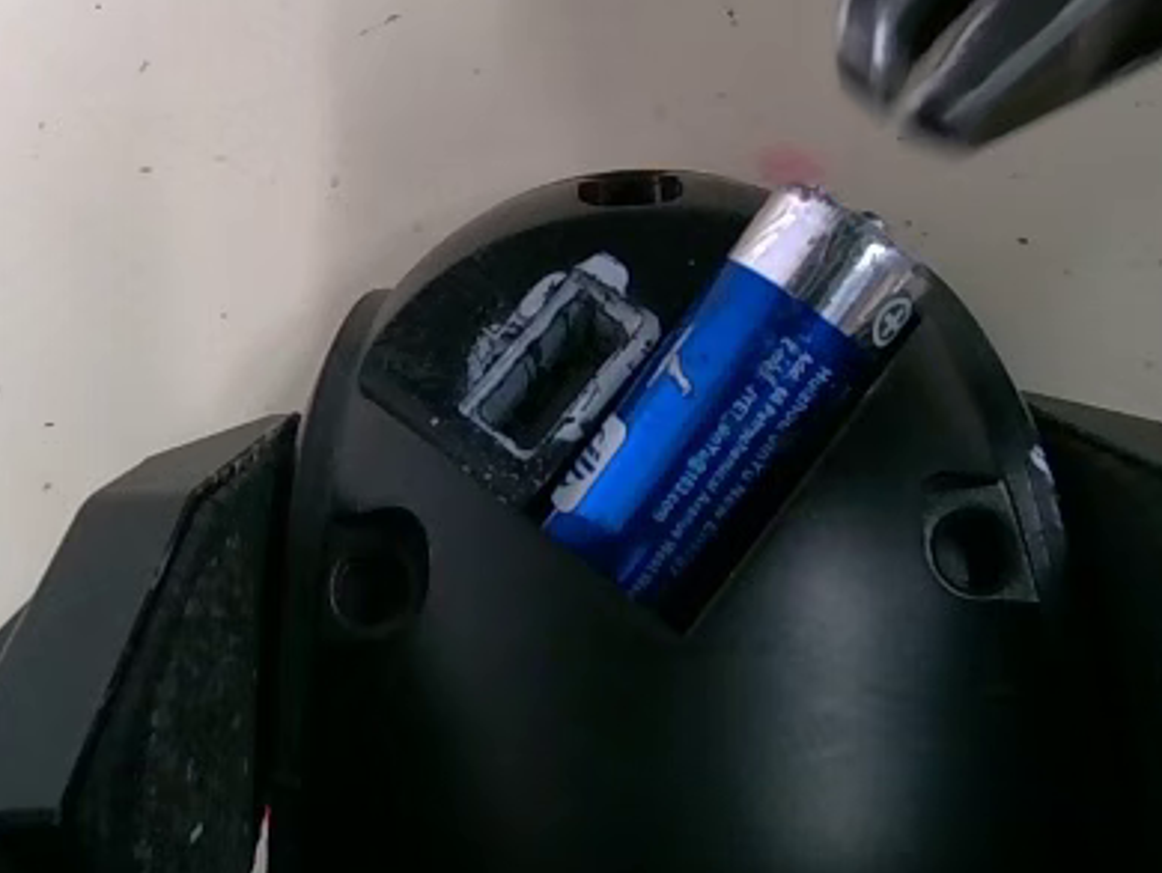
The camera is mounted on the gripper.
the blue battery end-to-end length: 3.1cm
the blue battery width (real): 1.2cm
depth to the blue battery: 8.1cm
